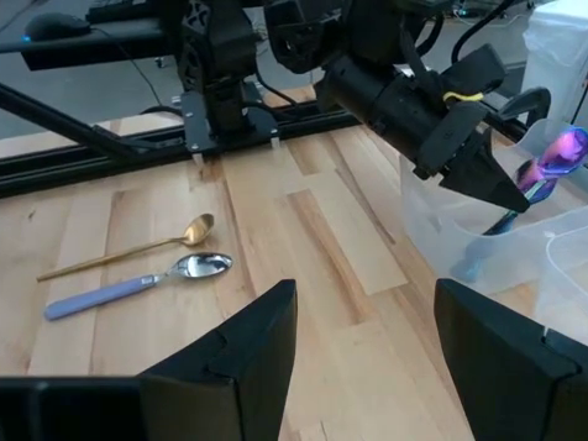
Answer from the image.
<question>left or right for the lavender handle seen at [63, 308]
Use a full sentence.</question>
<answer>The side of the gripper that the lavender handle seen at [63, 308] is on is the left.</answer>
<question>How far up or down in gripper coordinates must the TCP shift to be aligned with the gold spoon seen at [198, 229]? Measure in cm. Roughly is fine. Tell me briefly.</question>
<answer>The gripper should go 9 centimeters down.</answer>
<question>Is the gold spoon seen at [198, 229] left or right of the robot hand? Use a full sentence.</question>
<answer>In this image, the gold spoon seen at [198, 229] sits on the gripper's left.</answer>
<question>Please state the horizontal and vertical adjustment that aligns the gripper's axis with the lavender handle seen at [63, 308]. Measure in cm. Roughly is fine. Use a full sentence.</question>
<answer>It's 25 centimeters left and 14 centimeters down in the gripper's frame.</answer>
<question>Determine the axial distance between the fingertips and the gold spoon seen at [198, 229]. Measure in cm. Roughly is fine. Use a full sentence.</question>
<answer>In the gripper's forward direction, the gap from the tips to the gold spoon seen at [198, 229] measures 29 centimeters.</answer>
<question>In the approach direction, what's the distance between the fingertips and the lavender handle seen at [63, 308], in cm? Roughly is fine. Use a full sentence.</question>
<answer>Along the gripper's pointing direction, the lavender handle seen at [63, 308] lies ahead of the fingertips by 21 centimeters.</answer>
